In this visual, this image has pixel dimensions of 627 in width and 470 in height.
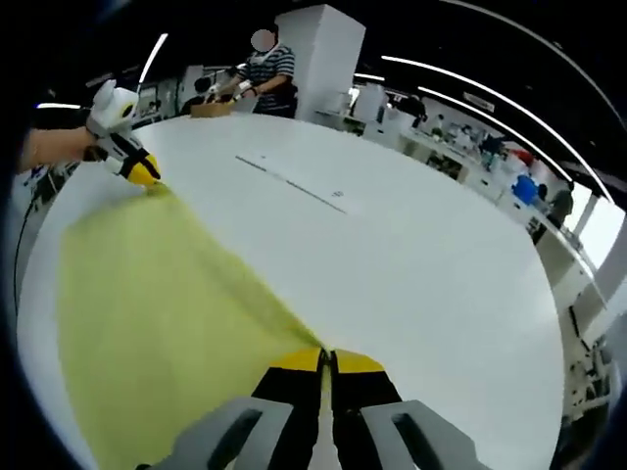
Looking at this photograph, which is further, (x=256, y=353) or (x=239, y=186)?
(x=239, y=186)

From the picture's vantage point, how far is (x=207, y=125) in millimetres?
673

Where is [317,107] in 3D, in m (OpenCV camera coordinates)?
(-0.088, -1.954, 2.305)

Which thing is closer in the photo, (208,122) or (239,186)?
(239,186)

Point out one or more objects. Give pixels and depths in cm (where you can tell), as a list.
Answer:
- striped shirt (257, 69)
- garment (157, 313): 10.3 cm
- white pillar (318, 54)

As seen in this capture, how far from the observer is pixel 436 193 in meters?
0.428

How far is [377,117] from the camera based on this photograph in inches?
73.80

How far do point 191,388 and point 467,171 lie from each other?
7.157 ft

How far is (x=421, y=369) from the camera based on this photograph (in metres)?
0.125

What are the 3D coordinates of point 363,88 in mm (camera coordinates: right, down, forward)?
(440, -1826, 1758)

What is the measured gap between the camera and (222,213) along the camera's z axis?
223 mm

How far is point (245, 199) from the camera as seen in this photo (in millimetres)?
256

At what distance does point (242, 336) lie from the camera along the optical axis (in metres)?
0.112

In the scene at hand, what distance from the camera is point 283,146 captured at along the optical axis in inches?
18.64

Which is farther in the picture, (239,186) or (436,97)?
(436,97)

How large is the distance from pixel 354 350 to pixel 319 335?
0.026 metres

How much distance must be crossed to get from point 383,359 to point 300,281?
91 millimetres

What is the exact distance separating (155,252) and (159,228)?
0.134 feet
